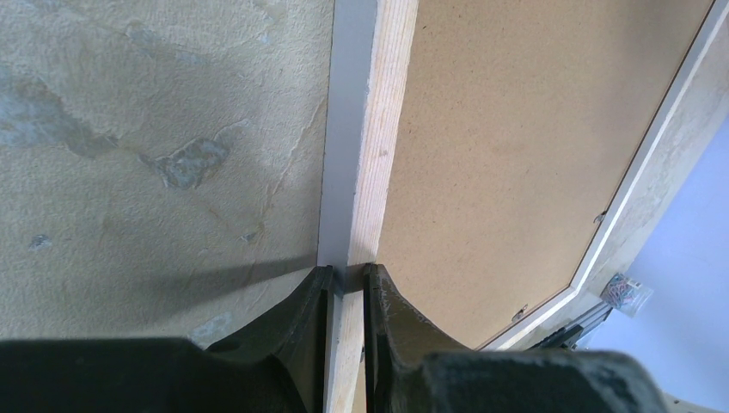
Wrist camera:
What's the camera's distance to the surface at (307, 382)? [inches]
About 3 inches from the camera.
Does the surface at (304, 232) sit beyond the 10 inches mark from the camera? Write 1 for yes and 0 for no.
0
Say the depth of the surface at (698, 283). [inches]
Looks like 25 inches.
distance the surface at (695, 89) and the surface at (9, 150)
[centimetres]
roughly 54 centimetres
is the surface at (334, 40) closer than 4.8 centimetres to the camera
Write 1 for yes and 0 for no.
0
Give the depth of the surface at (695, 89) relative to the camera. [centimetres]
39 centimetres from the camera.
